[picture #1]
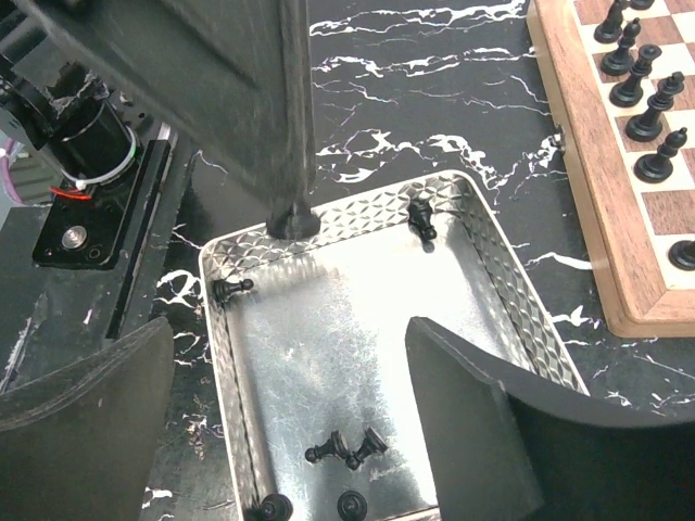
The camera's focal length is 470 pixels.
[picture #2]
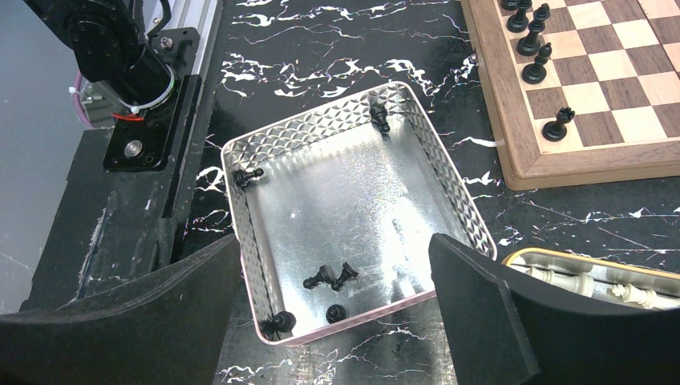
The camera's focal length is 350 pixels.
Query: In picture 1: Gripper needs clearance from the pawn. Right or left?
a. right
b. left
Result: b. left
